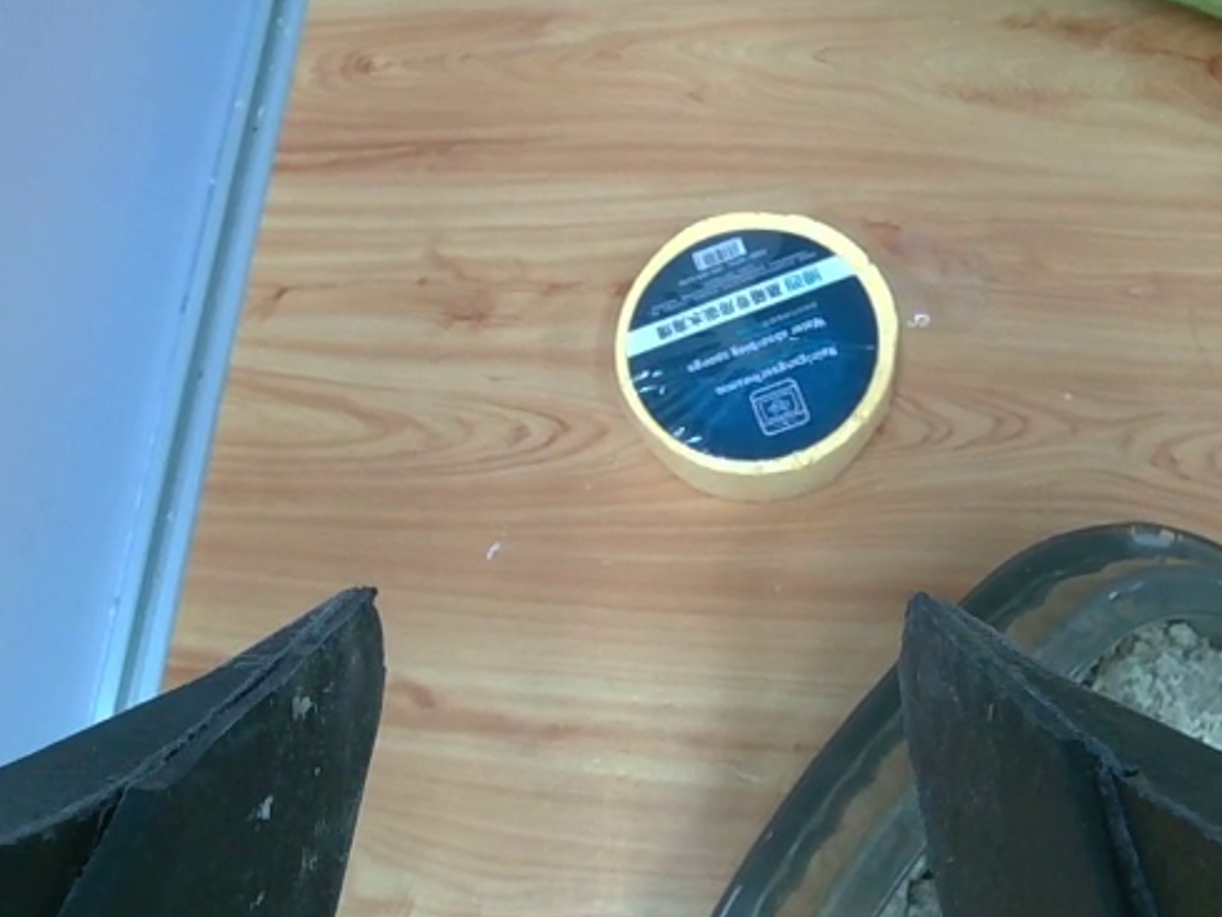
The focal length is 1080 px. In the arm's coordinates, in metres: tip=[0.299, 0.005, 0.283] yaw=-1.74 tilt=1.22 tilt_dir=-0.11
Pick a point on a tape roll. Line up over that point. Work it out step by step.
Tape roll: at (758, 348)
Going straight down, the gripper lands at: (755, 767)
Offset right in the image ≈ 0.007 m
Offset up in the image ≈ 0.148 m
Image right, in the arm's axes = (cos(yaw), sin(yaw)) = (cos(-1.74), sin(-1.74)) = (-0.168, -0.986)
Image up, in the arm's axes = (-sin(yaw), cos(yaw)) = (0.986, -0.168)
Move = offset right · image right + offset up · image up = 0.007 · (-0.168, -0.986) + 0.148 · (0.986, -0.168) = (0.145, -0.032) m
New position = tip + move = (0.299, 0.005) + (0.145, -0.032) = (0.444, -0.027) m
Length of the move = √(0.145² + (-0.032)²) = 0.148 m
Already lined up (within 0.02 m)? 0.148 ≥ 0.02, so no
